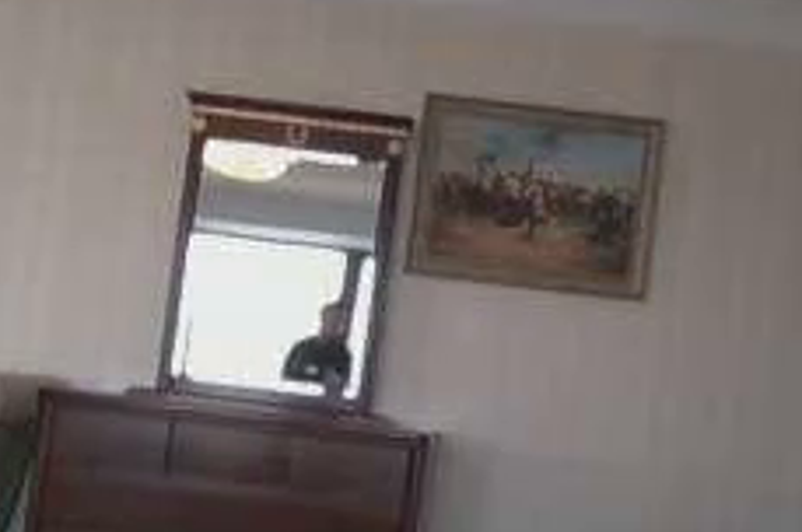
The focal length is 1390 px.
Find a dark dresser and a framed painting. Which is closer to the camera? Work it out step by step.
Dark dresser: pixel (159, 477), depth ≈ 397.8 cm
Framed painting: pixel (534, 197), depth ≈ 445.3 cm
Depths: 397.8 < 445.3
Answer: dark dresser
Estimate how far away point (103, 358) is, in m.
4.423
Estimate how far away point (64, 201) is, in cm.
443.8
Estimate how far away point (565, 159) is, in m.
4.457
